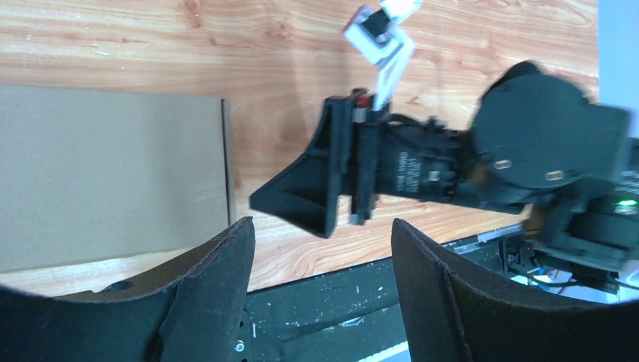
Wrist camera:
What's the distance to the spot at pixel (200,85) from the camera position, in millimetres?
315 mm.
Find the real distance, not the image one, between the spot at pixel (588,72) and the spot at pixel (423,262). (Unit: millimetres)
777 mm.
How far are the spot at pixel (332,277) and the spot at pixel (53,117) from each other, in millimetres?
306 mm.
Tell me how far into the scene the spot at pixel (53,117) sits, measured from the camera. (Unit: millimetres)
249 mm.
Relative to the camera, is the spot at pixel (423,262) nearer than the spot at pixel (588,72)? Return a boolean.
True
Is the distance from the camera to the spot at pixel (93,184) smaller than the distance from the camera to the spot at pixel (348,323)? Return a boolean.
True
How far from the camera would you say the spot at pixel (332,277) is, in millimetres?
388 mm.
How far is it from the spot at pixel (348,323) over to the spot at pixel (93,184), in millimetres?
303 mm.
